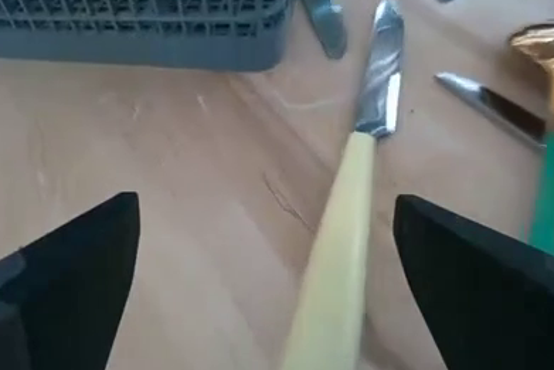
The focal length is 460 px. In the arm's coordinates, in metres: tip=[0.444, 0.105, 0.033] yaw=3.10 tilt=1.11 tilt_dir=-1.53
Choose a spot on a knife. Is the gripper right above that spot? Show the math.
Knife: pixel (325, 333)
Spot straight below the gripper: (284, 295)
Offset right in the image ≈ 0.011 m
Offset up in the image ≈ -0.014 m
Image right, in the arm's axes = (cos(yaw), sin(yaw)) = (cos(3.10), sin(3.10)) = (-0.999, 0.042)
Image up, in the arm's axes = (-sin(yaw), cos(yaw)) = (-0.042, -0.999)
Move = offset right × image right + offset up × image up = 0.011 × (-0.999, 0.042) + (-0.014) × (-0.042, -0.999) = (-0.010, 0.014) m
Goal = tip + move = (0.444, 0.105) + (-0.010, 0.014) = (0.434, 0.119) m
Distance to move = √((-0.010)² + 0.014²) = 0.017 m
Lined up (within 0.02 m)? 0.017 < 0.02, so yes
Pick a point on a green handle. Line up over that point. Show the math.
Green handle: pixel (546, 223)
Spot straight below the gripper: (284, 295)
Offset right in the image ≈ 0.084 m
Offset up in the image ≈ 0.019 m
Image right, in the arm's axes = (cos(yaw), sin(yaw)) = (cos(3.10), sin(3.10)) = (-0.999, 0.042)
Image up, in the arm's axes = (-sin(yaw), cos(yaw)) = (-0.042, -0.999)
Move = offset right × image right + offset up × image up = 0.084 × (-0.999, 0.042) + 0.019 × (-0.042, -0.999) = (-0.085, -0.015) m
Goal = tip + move = (0.444, 0.105) + (-0.085, -0.015) = (0.359, 0.090) m
Distance to move = √((-0.085)² + (-0.015)²) = 0.086 m
Lined up before the move (within 0.02 m)? 0.086 ≥ 0.02, so no
